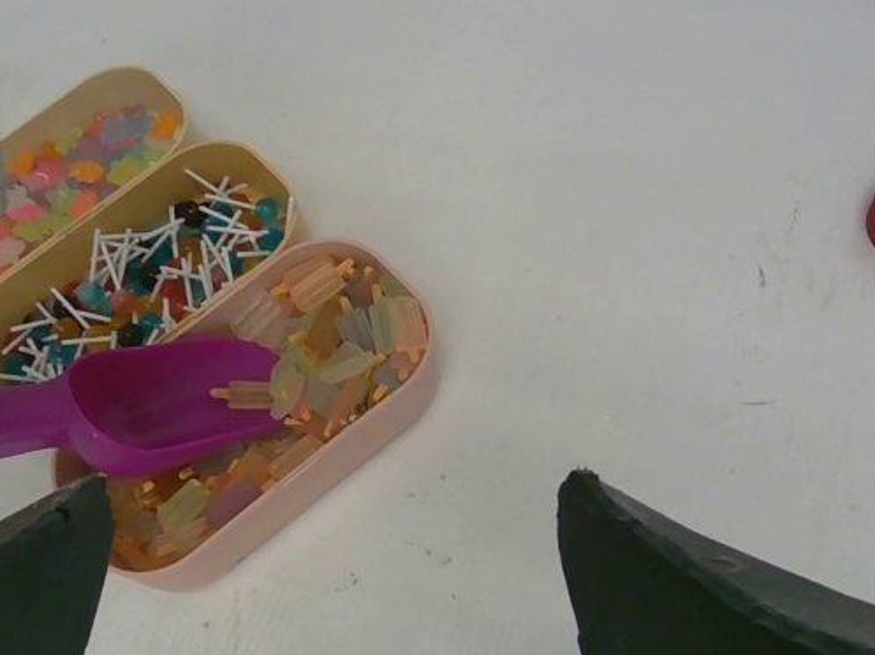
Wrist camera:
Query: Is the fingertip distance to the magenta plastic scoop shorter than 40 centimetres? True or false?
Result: True.
